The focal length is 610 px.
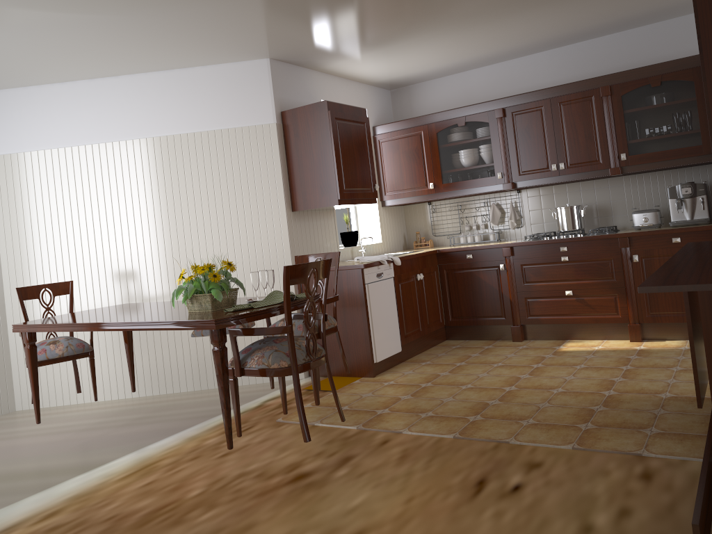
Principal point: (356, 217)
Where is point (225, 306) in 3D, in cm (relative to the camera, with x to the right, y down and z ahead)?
(-62, 42, 291)

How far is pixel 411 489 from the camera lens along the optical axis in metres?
2.47

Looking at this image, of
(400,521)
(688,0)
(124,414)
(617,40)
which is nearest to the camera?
(400,521)

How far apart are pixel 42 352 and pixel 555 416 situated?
9.55ft

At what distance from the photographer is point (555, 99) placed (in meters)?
4.95

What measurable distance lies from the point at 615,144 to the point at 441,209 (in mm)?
1816

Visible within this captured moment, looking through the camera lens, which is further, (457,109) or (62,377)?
(457,109)

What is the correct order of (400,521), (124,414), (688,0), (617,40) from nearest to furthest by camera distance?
(400,521), (124,414), (688,0), (617,40)

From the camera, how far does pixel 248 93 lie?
185 inches

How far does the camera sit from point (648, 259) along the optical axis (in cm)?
452

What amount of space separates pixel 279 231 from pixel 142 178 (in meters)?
1.12

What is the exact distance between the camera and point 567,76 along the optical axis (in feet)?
17.5

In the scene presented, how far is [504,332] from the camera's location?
16.9 feet

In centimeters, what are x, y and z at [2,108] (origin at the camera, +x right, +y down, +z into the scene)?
(-272, -84, 472)

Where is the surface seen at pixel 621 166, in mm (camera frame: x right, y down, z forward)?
(2028, -392, 4699)

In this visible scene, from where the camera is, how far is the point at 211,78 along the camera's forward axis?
4.71 meters

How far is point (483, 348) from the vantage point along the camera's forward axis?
195 inches

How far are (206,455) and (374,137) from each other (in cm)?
350

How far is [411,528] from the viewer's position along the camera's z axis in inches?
84.9

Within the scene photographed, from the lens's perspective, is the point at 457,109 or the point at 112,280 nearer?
the point at 112,280

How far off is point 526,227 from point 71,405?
4.03 m

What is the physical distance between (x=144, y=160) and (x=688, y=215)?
4.10 m
